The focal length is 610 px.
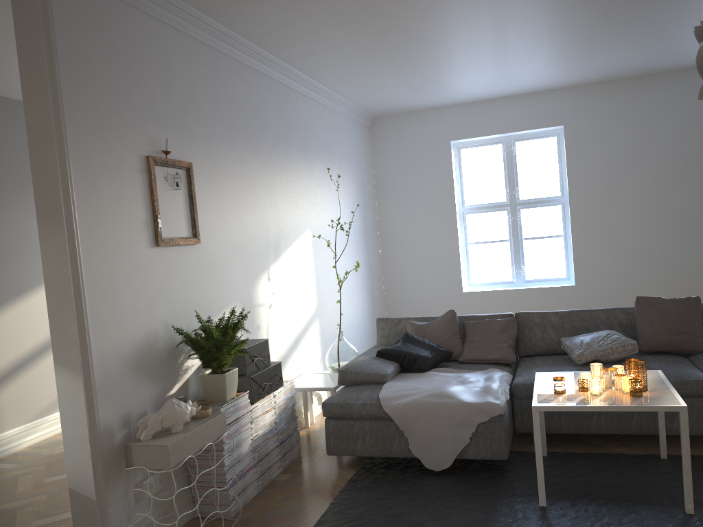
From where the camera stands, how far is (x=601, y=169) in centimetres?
638

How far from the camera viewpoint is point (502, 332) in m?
4.44

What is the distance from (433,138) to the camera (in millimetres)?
6902

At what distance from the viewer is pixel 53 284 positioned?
103 inches

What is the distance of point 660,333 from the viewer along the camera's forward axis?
160 inches

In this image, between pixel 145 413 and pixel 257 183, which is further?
pixel 257 183

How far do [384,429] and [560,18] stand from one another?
304 centimetres

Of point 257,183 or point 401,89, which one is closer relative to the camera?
point 257,183

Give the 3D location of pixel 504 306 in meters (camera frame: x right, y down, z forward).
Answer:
(1.71, 0.37, 6.80)

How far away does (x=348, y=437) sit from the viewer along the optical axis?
3648 mm

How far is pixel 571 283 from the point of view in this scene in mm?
6755

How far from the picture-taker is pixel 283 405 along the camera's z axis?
387cm

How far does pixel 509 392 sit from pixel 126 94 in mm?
2684

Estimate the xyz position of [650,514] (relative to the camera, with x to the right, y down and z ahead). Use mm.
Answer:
(1376, 1111, 2802)

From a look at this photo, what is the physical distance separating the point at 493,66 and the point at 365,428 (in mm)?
3410

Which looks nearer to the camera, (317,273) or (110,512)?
(110,512)

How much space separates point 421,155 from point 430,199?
20.2 inches

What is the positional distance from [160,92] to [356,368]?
2.06 m

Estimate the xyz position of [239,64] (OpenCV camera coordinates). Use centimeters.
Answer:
(-76, -143, 417)

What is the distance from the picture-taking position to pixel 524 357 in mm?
4541

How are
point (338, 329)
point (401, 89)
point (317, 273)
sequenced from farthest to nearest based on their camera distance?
point (401, 89) → point (317, 273) → point (338, 329)

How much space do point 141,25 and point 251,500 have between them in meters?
2.61

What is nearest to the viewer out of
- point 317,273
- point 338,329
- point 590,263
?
point 338,329
